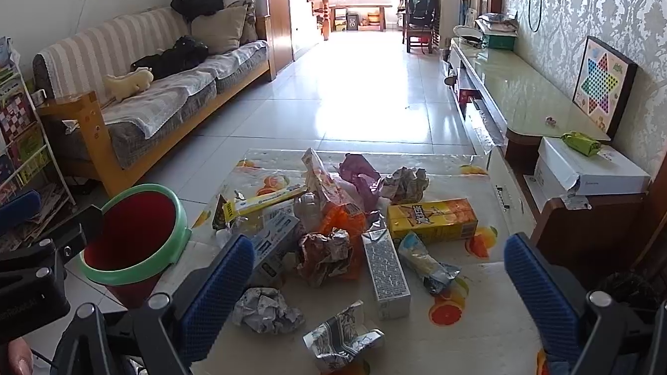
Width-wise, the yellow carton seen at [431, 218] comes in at 0.063 m.
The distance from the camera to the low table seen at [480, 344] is 0.288 m.
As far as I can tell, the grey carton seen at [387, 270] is 0.337 m from the camera.
